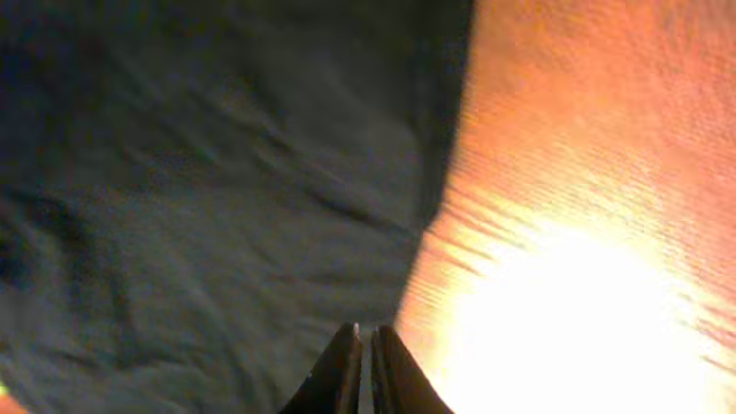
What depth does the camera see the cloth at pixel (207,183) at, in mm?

Approximately 191 mm.

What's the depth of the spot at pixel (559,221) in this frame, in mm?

Close to 156 mm.

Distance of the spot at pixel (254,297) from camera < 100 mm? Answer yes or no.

No.

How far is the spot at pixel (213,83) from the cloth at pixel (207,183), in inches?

Roughly 2.0 in.

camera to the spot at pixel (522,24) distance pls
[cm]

Looks like 13.8 cm.

